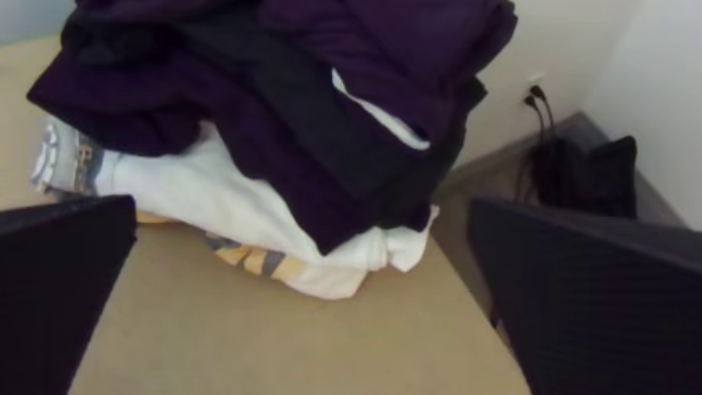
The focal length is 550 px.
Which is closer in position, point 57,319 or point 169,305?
point 57,319

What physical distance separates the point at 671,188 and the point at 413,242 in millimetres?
1513

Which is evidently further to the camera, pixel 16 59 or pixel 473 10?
pixel 16 59

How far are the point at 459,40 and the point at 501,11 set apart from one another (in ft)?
0.194

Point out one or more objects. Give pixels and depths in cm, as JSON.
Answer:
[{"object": "grey baseboard", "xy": [649, 196], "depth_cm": 156.0}]

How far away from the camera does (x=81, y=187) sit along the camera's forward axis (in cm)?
34.0

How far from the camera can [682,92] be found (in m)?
1.327

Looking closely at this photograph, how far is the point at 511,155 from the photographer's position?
1610 millimetres

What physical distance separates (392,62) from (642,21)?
4.552 feet

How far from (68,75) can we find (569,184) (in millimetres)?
1413

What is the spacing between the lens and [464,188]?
5.117 ft

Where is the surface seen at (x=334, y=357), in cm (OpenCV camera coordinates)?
(-1.0, 11.2, 36.6)

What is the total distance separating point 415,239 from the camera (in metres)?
0.330

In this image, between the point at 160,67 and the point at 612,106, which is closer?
the point at 160,67

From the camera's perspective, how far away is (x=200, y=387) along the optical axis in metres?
0.333

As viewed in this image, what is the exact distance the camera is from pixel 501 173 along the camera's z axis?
1609mm

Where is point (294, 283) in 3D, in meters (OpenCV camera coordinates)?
(-0.037, 0.059, 0.363)

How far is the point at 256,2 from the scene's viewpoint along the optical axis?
0.301m
